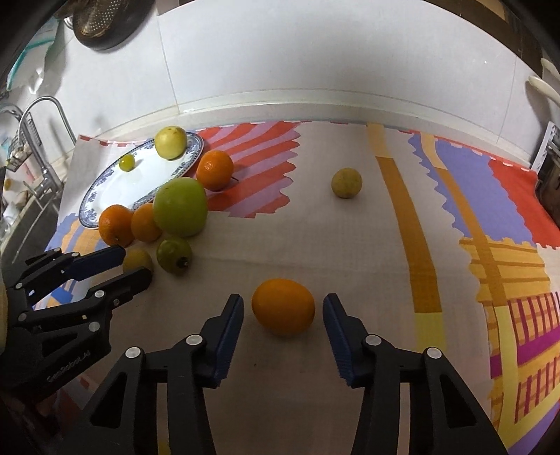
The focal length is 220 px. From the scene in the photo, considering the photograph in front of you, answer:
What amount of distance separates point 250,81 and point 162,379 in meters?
0.347

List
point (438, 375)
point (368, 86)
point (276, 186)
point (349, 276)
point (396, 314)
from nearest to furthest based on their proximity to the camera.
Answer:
point (438, 375) → point (396, 314) → point (349, 276) → point (276, 186) → point (368, 86)

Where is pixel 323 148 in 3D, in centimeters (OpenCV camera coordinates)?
(5.0, -11.5, 24.9)

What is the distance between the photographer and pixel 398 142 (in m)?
0.250

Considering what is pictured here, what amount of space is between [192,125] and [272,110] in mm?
140

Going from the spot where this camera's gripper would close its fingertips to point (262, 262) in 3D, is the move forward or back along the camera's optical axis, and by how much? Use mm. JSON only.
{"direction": "forward", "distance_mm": 24}

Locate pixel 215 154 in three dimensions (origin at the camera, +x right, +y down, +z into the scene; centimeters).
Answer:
(-6.6, -8.3, 19.0)

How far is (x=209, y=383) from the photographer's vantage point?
0.061m

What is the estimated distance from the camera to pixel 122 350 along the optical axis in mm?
109

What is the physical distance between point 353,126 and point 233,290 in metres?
0.268

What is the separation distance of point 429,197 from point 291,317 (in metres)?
0.189

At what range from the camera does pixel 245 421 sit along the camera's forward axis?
0.086m

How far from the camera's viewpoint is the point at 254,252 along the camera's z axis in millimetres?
159

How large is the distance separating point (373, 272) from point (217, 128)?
1.007ft

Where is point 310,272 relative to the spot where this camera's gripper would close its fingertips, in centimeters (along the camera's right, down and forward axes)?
(1.7, -1.5, 1.5)

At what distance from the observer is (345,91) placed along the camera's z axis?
0.814 feet

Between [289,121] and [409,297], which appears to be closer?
[409,297]

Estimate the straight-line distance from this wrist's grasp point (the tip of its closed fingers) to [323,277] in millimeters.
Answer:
31

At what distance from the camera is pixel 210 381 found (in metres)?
0.061

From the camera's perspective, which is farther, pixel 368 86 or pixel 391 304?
pixel 368 86

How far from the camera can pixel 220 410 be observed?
0.295 ft

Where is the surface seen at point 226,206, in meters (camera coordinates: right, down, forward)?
(-0.053, -0.032, 0.194)

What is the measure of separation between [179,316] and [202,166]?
0.451 ft

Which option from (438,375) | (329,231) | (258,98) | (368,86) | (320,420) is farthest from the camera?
(258,98)

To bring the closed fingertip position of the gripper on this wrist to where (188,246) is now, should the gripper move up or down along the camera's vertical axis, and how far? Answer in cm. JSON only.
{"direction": "up", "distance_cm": 3.3}

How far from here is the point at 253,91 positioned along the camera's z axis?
0.268 m

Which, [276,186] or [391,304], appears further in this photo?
[276,186]
